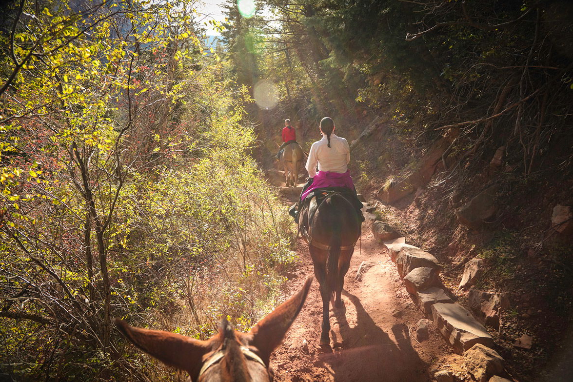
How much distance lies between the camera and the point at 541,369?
2764 millimetres

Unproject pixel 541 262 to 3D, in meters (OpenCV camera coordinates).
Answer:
(3.55, 0.99, 3.50)

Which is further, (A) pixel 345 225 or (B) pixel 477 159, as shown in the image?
(B) pixel 477 159

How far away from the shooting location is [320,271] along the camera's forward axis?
14.2ft

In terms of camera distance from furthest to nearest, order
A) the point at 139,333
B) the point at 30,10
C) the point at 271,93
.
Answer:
the point at 271,93
the point at 30,10
the point at 139,333

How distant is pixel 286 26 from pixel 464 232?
17.3 metres

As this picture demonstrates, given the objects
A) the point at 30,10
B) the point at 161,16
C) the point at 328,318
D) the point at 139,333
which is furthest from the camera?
the point at 328,318

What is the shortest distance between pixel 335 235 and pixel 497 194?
10.6ft

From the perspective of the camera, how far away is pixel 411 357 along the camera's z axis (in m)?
3.44

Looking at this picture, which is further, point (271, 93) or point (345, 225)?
point (271, 93)

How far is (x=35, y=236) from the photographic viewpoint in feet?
9.64

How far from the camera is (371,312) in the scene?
457 cm

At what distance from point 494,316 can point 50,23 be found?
20.7 ft

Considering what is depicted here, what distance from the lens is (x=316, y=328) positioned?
4.41m

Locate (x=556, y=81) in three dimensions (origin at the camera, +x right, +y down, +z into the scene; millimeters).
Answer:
(4188, -1692, 3897)

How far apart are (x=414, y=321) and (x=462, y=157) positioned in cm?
376

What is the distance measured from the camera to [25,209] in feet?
10.4

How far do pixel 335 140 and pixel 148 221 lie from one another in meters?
3.70

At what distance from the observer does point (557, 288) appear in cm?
320

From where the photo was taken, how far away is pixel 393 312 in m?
4.41

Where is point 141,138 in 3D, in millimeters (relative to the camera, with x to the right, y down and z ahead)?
(-3478, -1248, 6076)

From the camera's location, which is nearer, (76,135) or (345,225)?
(76,135)

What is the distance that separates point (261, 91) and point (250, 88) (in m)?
1.03
